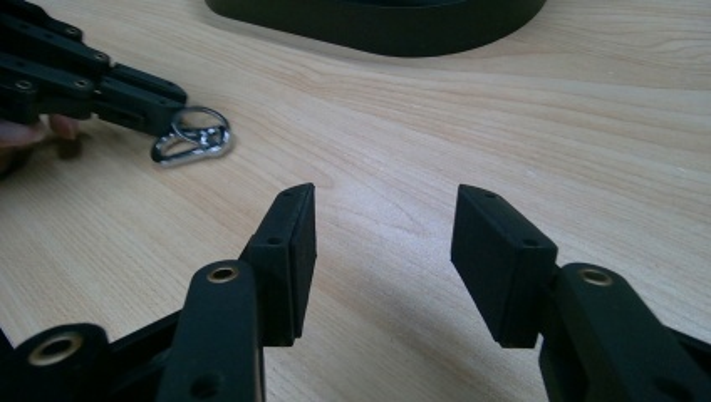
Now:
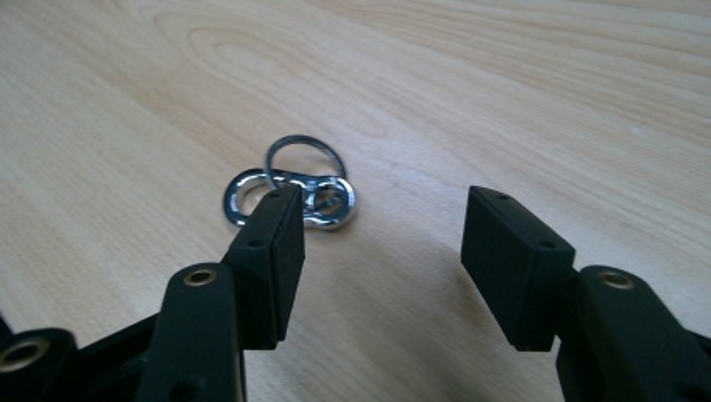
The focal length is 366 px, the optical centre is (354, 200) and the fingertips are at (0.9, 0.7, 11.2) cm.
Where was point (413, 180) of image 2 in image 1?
[352, 220]
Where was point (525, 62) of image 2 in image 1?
[446, 122]
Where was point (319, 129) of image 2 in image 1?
[280, 183]
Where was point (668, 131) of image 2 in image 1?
[555, 172]
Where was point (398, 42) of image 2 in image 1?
[347, 111]
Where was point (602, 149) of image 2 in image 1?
[504, 189]
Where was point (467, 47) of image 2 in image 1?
[401, 113]
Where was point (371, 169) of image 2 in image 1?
[319, 214]
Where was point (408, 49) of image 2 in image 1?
[355, 116]
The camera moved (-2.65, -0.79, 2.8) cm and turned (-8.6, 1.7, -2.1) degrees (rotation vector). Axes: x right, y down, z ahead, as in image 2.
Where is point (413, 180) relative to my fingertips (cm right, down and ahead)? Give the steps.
Same point in image 1: (352, 220)
Lens distortion: small
Without the rotation = (352, 220) rotated by (8.6, -1.7, 2.1) degrees = (341, 165)
Disparity in x = 341 - 413 = -72 px
Pixels from centre = 341 - 354 = -13 px
Depth = (focal length * move right - pixels from centre * move ahead) / disparity = (366 * (-2.65) - (-13) * 2.8) / (-72) = (-969.9 - (-36.4)) / (-72) = -933.5 / (-72) = 13.0 cm
Right of the camera = (x - centre x) * depth / focal length = (413 - 354) * 13.0 / 366 = 2.1 cm
Down from the camera = (y - centre y) * depth / focal length = (180 - 200) * 13.0 / 366 = -0.7 cm
From the fingertips = (right, down, depth) - fingertips = (2.1, -0.7, 13.0) - (0.9, 0.7, 11.2) = (1.2, -1.4, 1.8) cm
Between the fingers? no
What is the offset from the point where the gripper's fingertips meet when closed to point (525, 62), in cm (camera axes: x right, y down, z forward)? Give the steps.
Same point in image 1: (446, 122)
Lens distortion: small
Without the rotation = (446, 122) rotated by (8.6, -1.7, 2.1) degrees = (442, 66)
Disparity in x = 442 - 525 = -83 px
Pixels from centre = 442 - 354 = 88 px
Depth = (focal length * move right - pixels from centre * move ahead) / disparity = (366 * (-2.65) - 88 * 2.8) / (-83) = (-969.9 - 246.4) / (-83) = -1216.3 / (-83) = 14.7 cm
Right of the camera = (x - centre x) * depth / focal length = (525 - 354) * 14.7 / 366 = 6.9 cm
Down from the camera = (y - centre y) * depth / focal length = (62 - 200) * 14.7 / 366 = -5.5 cm
From the fingertips = (right, down, depth) - fingertips = (6.9, -5.5, 14.7) - (0.9, 0.7, 11.2) = (6.0, -6.2, 3.5) cm
Between the fingers? no
